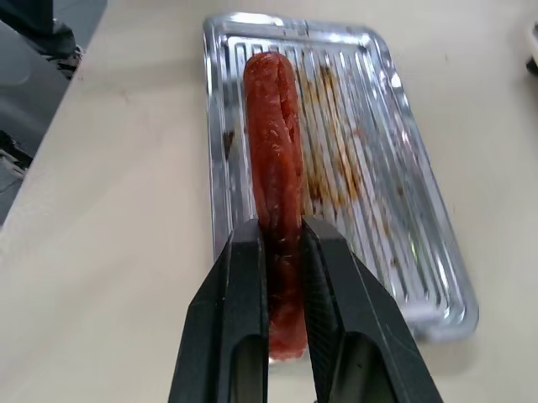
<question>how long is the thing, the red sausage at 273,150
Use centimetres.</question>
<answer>9.2 centimetres</answer>
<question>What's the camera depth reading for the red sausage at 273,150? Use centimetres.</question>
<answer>8.9 centimetres</answer>
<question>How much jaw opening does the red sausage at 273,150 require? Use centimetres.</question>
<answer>1.2 centimetres</answer>
